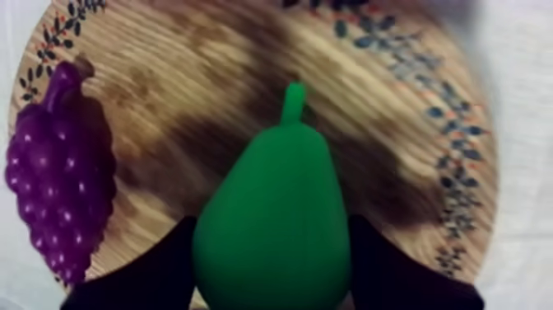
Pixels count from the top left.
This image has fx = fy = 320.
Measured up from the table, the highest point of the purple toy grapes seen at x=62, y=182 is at 5 cm.
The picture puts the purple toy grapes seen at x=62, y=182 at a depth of 12 cm.
